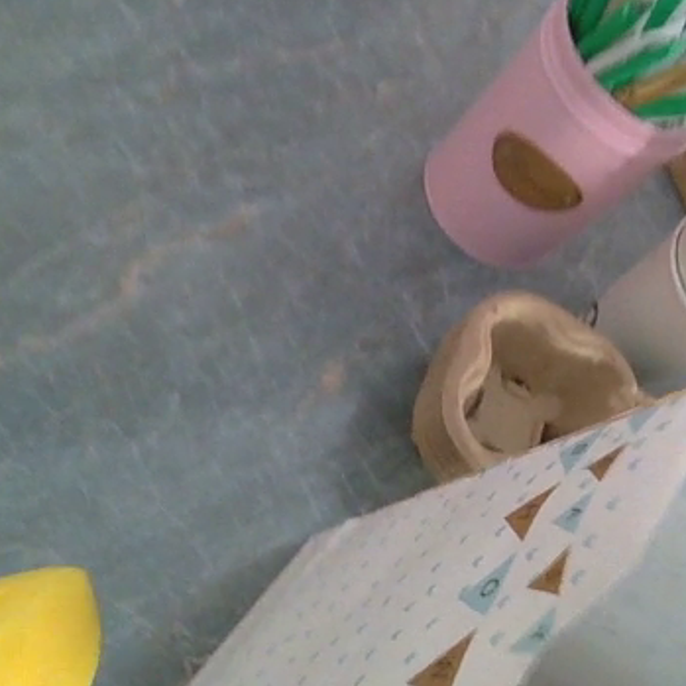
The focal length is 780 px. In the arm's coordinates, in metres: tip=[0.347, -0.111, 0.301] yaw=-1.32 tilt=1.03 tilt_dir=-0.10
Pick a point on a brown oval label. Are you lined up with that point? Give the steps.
Brown oval label: pixel (531, 177)
Going straight down, the gripper lands at: (116, 671)
Gap right in the image ~ 0.161 m
Gap up in the image ~ 0.244 m
Image right, in the arm's axes = (cos(yaw), sin(yaw)) = (cos(-1.32), sin(-1.32)) = (0.248, -0.969)
Image up, in the arm's axes = (-sin(yaw), cos(yaw)) = (0.969, 0.248)
Move = gap right * image right + gap up * image up = 0.161 * (0.248, -0.969) + 0.244 * (0.969, 0.248) = (0.276, -0.095) m
Target = tip + move = (0.347, -0.111) + (0.276, -0.095) = (0.623, -0.206) m
Distance to move = sqrt(0.276**2 + (-0.095)**2) = 0.292 m
Lined up (within 0.02 m)? 0.292 >= 0.02, so no
